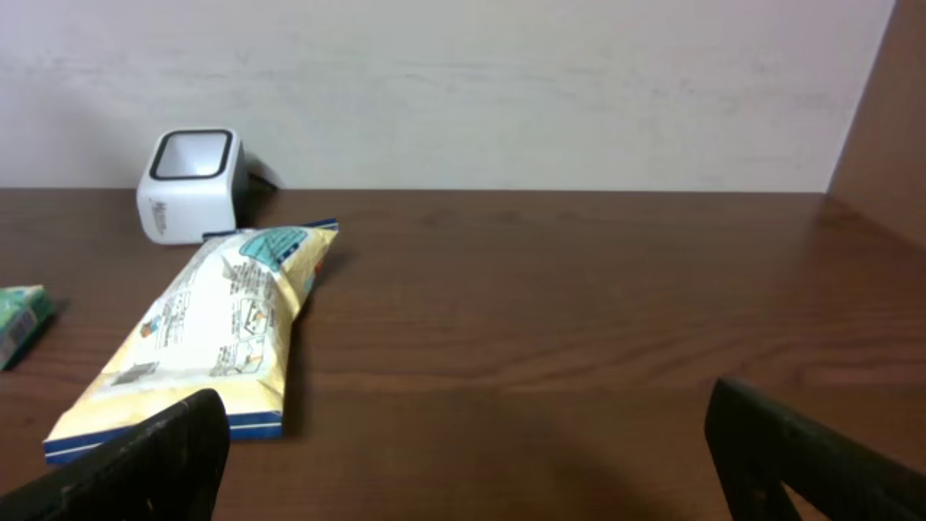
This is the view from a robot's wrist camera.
What direction, left or right, puts the gripper in line with the green packet near (23, 301)? Answer in JSON.
Answer: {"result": "left"}
For alignment with the white printed packet near (207, 340), would you move the gripper left or right? Answer in JSON.
Answer: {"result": "left"}
Would the hand remain short of the green packet near (23, 301) following a 41 cm forward move along its axis? Answer in JSON.
Answer: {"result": false}
Along the approach axis only, how far from the fingertips to the white printed packet near (207, 340)? I need it in centimeters. Answer in JSON.
Answer: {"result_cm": 18.0}
